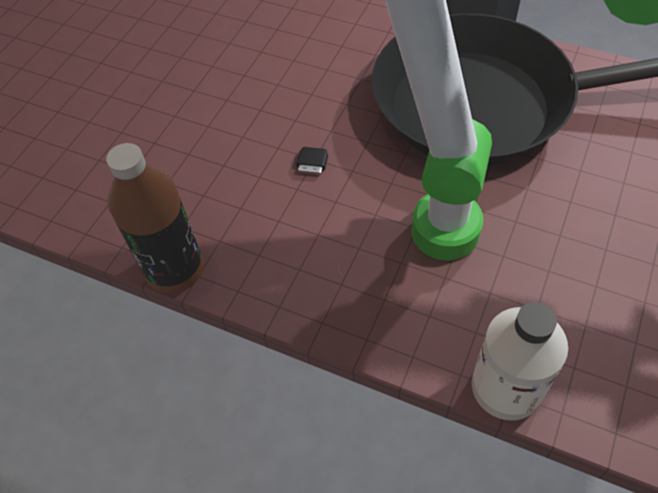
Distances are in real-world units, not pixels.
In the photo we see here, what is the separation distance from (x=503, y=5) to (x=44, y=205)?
1496 millimetres

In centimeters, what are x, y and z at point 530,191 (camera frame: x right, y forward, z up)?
(22.7, 77.2, 6.1)

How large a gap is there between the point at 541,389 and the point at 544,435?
71 mm

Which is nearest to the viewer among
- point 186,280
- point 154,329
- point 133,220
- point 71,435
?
point 133,220

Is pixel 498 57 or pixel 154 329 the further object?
pixel 154 329

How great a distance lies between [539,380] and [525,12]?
6.893 ft

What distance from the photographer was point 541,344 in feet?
1.770

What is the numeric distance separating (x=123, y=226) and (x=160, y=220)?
35 millimetres

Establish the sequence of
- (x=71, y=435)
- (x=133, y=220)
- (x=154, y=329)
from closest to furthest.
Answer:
(x=133, y=220)
(x=71, y=435)
(x=154, y=329)

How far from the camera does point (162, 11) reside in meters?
0.978

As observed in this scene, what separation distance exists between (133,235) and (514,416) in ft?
1.264

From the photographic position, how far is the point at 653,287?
0.698 meters

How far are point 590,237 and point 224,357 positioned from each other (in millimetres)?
1154

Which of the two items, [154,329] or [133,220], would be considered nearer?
[133,220]

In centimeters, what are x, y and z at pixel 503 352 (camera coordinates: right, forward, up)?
(14.1, 55.4, -8.6)

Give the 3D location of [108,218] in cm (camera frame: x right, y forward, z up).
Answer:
(-25.0, 78.0, 3.2)

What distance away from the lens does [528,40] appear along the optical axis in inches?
33.82

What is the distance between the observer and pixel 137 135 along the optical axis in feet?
2.783

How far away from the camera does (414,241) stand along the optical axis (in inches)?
29.23

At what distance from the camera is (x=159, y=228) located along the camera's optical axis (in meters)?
0.629

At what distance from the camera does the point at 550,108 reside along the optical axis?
82.6 centimetres

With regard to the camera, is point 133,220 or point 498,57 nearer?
point 133,220

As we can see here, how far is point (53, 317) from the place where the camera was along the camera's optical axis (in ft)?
5.901
